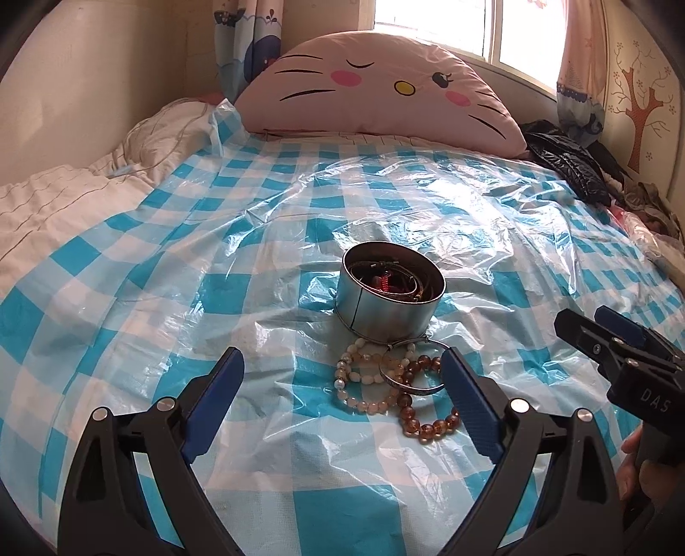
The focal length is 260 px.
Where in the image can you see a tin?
[388,295]

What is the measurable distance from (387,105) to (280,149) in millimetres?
385

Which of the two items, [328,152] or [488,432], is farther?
[328,152]

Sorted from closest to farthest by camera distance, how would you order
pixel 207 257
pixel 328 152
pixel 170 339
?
pixel 170 339 < pixel 207 257 < pixel 328 152

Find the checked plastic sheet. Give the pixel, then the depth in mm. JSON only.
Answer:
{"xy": [171, 265], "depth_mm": 245}

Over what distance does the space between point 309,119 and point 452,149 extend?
483mm

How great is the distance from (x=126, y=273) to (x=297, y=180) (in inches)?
15.84

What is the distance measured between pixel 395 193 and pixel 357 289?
0.344 meters

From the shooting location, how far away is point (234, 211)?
38.2 centimetres

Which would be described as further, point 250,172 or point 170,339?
point 250,172

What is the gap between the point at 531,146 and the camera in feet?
2.483

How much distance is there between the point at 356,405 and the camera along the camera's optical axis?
17.7cm

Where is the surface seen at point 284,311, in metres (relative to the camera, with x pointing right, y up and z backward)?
(-0.051, -0.030, -0.238)

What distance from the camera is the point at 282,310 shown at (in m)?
0.239

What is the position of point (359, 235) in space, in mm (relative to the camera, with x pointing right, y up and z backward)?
(25, 57, -342)

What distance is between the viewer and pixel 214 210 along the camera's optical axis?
394mm

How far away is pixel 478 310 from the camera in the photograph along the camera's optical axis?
0.255 meters

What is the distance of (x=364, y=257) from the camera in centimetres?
27.3

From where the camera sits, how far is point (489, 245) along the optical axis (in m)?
0.340
